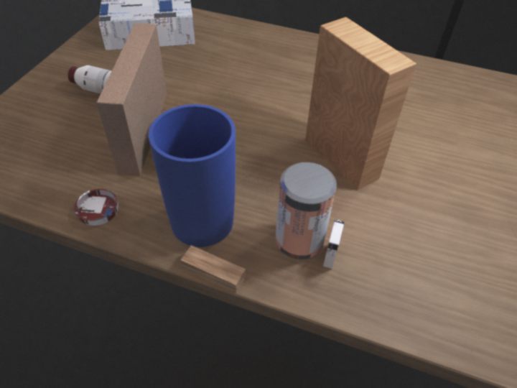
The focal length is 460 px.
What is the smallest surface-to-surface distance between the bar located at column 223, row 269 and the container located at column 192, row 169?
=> approximately 1.0 cm
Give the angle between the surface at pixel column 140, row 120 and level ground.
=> approximately 90 degrees
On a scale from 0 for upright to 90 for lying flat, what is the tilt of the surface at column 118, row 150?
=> approximately 0 degrees
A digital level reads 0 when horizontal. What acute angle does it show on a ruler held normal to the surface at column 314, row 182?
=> approximately 90 degrees
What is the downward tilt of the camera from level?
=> approximately 49 degrees
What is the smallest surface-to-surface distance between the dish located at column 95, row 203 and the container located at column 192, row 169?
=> approximately 7.6 cm
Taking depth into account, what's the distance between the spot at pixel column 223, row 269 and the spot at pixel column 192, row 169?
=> approximately 14.4 cm
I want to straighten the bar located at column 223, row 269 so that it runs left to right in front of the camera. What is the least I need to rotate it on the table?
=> approximately 26 degrees
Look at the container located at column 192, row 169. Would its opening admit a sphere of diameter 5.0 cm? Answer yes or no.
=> yes
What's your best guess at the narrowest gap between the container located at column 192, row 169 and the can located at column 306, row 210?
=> approximately 5.7 cm
